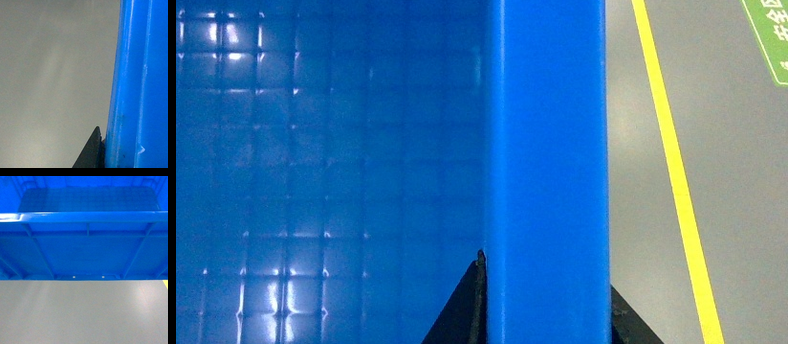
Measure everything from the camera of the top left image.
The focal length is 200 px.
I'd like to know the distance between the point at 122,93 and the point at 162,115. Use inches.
0.6
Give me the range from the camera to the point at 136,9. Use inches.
2.7
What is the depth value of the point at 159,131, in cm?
5.8
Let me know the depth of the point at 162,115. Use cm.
5.8
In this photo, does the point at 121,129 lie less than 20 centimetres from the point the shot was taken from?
Yes.
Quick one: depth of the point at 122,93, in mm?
68
